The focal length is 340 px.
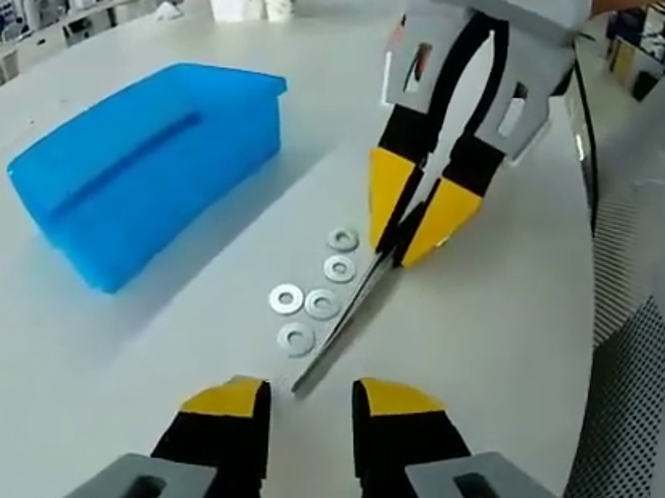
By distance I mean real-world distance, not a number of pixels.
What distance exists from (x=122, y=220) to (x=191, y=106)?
16.1 centimetres

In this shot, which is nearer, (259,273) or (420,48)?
(420,48)

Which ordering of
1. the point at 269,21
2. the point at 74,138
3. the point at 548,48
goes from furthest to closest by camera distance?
1. the point at 269,21
2. the point at 74,138
3. the point at 548,48

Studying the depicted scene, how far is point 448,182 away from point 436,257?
1.86 inches

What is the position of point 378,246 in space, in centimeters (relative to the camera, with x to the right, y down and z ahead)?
(2.2, -0.1, 16.2)

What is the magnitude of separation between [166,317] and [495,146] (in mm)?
166

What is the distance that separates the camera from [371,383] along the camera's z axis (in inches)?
4.20

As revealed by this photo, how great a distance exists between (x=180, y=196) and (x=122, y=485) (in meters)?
0.147

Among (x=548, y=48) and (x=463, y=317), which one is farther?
(x=463, y=317)

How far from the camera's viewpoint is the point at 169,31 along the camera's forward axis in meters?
0.548

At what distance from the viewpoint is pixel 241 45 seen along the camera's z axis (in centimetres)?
42.4

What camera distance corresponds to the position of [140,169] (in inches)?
5.25

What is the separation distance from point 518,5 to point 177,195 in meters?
0.182

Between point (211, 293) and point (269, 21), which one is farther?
point (269, 21)

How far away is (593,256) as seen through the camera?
0.576ft

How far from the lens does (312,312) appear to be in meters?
0.149

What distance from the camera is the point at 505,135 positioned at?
126mm

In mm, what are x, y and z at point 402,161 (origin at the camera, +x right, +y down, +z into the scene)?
(31, -39, 145)

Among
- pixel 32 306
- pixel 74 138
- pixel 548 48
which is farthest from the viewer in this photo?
pixel 74 138

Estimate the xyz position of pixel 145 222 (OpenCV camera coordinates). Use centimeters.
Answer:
(-9.3, -1.2, 15.0)

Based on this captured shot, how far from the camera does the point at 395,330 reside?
145mm

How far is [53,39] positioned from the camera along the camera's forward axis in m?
1.490

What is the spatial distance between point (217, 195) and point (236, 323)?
0.086 metres
